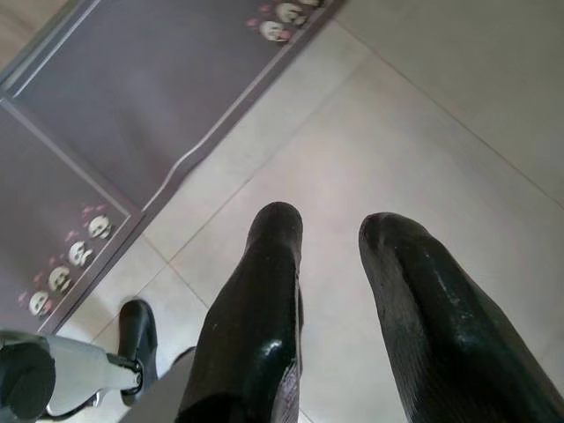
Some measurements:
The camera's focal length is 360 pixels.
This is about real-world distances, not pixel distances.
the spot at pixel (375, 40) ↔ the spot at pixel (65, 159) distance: 691 mm.
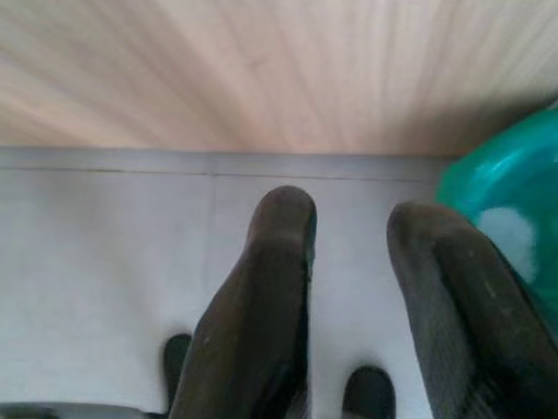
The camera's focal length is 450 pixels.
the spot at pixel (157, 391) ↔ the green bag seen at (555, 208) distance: 588 mm.
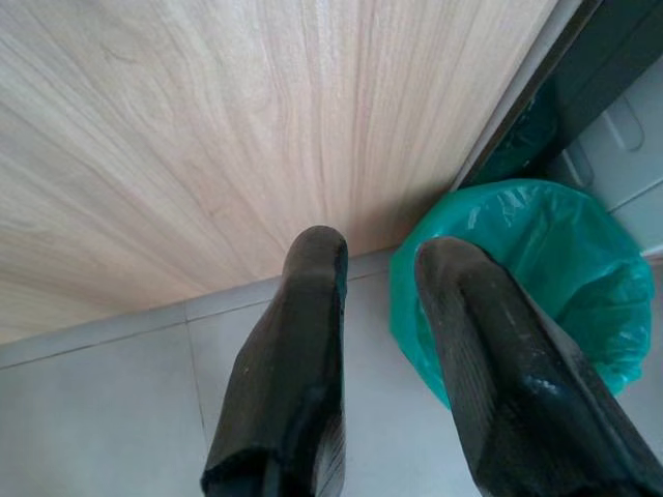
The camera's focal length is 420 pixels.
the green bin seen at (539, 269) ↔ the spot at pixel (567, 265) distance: 37 mm.
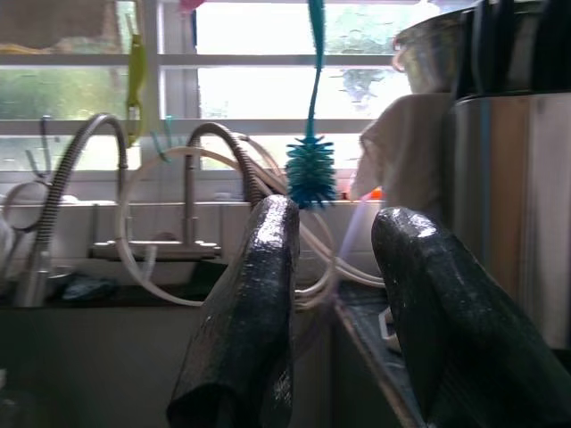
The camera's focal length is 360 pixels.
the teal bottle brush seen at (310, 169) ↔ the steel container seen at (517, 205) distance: 199 mm.
